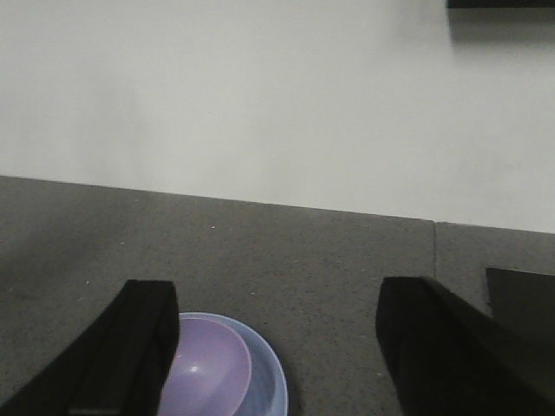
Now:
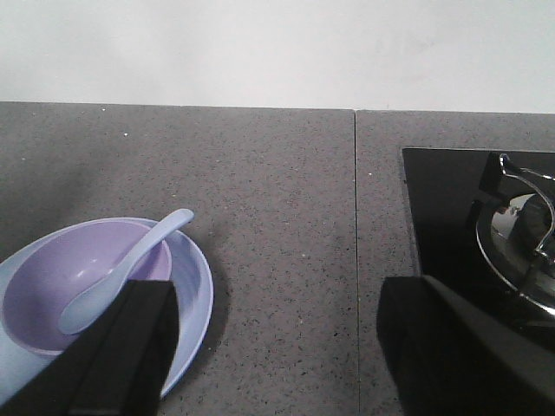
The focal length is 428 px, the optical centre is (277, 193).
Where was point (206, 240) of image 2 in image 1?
[281, 345]
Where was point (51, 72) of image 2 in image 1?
[156, 166]
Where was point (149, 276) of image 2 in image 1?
[226, 379]
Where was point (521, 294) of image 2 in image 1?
out of view
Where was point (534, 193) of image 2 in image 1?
out of view
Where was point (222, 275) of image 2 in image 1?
[295, 385]
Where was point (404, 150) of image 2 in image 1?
[488, 269]
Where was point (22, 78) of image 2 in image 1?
[131, 170]
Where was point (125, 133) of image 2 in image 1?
[212, 226]
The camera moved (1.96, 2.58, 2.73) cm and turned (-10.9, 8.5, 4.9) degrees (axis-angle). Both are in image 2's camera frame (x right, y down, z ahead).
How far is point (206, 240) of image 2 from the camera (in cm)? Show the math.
Match in image 1: (281, 345)
Lens distortion: small
Without the rotation = (281, 345) rotated by (10.9, -8.5, -4.9) degrees = (227, 261)
Shift in x = 227 - 206 = 21 px
Pixels from centre = 227 - 277 = -50 px
Depth = (focal length · move right - pixels from centre · move ahead) / shift = (428 · 1.96 - (-50) · 2.73) / 21 = (838.88 - (-136.5)) / 21 = 975.38 / 21 = 46.4 cm
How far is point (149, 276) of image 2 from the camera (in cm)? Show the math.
Match in image 1: (226, 379)
Lens distortion: small
Without the rotation = (226, 379) rotated by (10.9, -8.5, -4.9) degrees = (177, 298)
Shift in x = 177 - 149 = 28 px
Pixels from centre = 177 - 277 = -100 px
Depth = (focal length · move right - pixels from centre · move ahead) / shift = (428 · 1.96 - (-100) · 2.73) / 28 = (838.88 - (-273)) / 28 = 1111.88 / 28 = 39.7 cm
